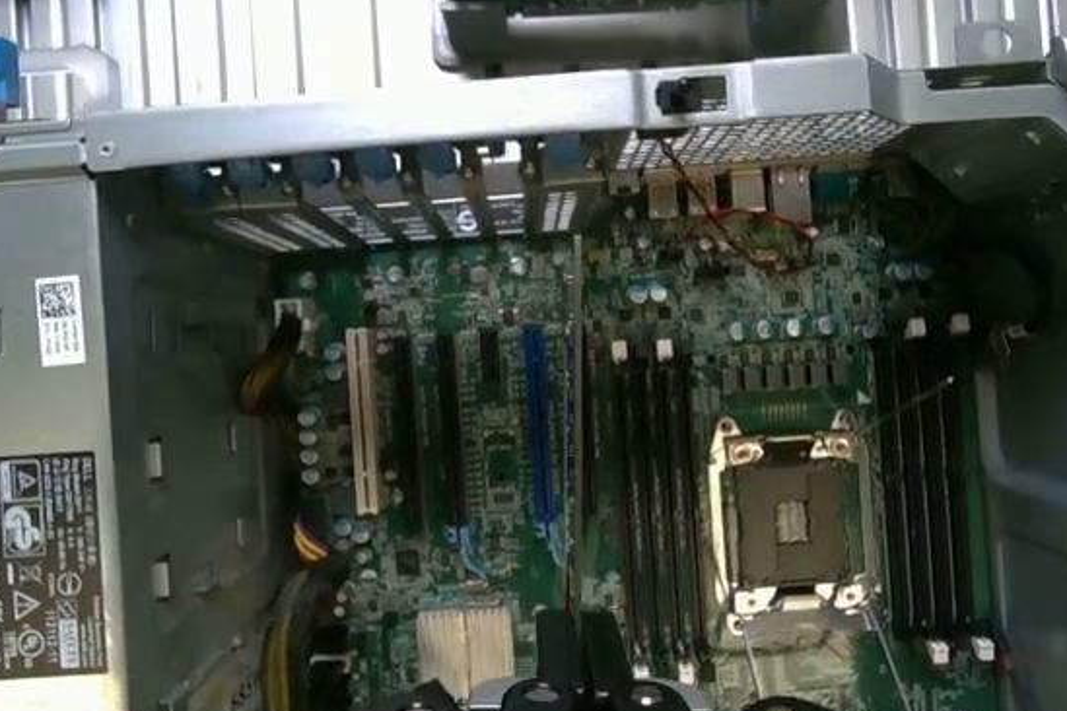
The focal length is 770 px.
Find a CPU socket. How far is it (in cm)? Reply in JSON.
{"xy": [782, 490], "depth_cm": 36.2}
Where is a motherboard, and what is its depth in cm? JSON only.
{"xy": [679, 418], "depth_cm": 36.2}
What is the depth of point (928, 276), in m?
0.357
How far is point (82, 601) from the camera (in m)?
0.217
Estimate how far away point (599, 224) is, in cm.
36.7
